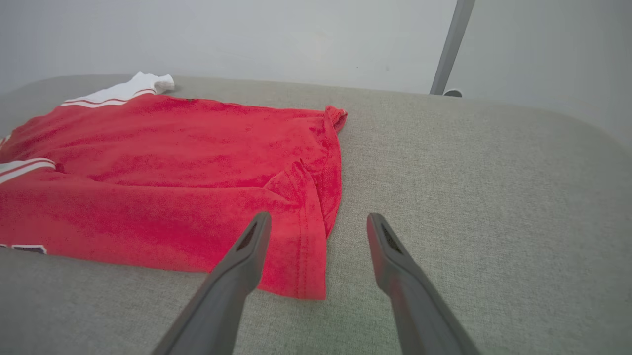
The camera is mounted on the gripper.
depth from camera for the spot at pixel [127, 268]
1) 73.4 cm
2) 9.3 cm
3) 18.5 cm
4) 36.8 cm
Answer: 3)
depth of the spot at pixel [582, 67]
1) 23.4 cm
2) 45.4 cm
3) 87.9 cm
Answer: 2)
What is the direct line distance between the spot at pixel [582, 67] and the spot at pixel [110, 44]?
1) 198.3 cm
2) 113.0 cm
Answer: 2)
Can you tell me whether the spot at pixel [110, 44] or the spot at pixel [261, 246] is closer to the camera?
1) the spot at pixel [110, 44]
2) the spot at pixel [261, 246]
Answer: 2)
Estimate the extra distance from the camera to the spot at pixel [175, 199] compared with the spot at pixel [353, 308]. [centimeters]
Answer: 2.5 cm
Compute the depth of the spot at pixel [137, 63] in camera coordinates.
1) 20.7 cm
2) 67.9 cm
3) 37.5 cm
Answer: 2)
